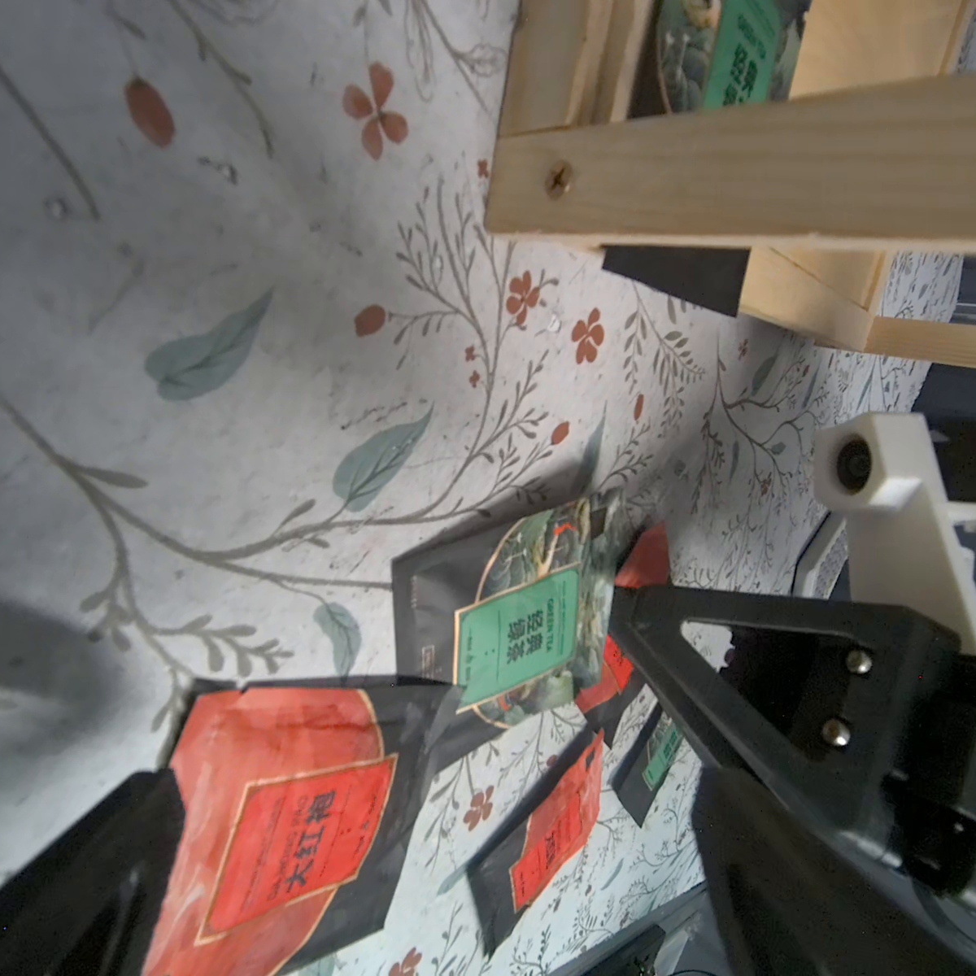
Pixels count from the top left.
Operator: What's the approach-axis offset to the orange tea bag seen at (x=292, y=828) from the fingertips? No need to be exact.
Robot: 3 centimeters
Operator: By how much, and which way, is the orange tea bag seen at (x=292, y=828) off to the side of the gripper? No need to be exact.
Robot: 4 centimeters to the left
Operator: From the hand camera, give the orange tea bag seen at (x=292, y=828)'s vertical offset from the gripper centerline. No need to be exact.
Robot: 5 centimeters down
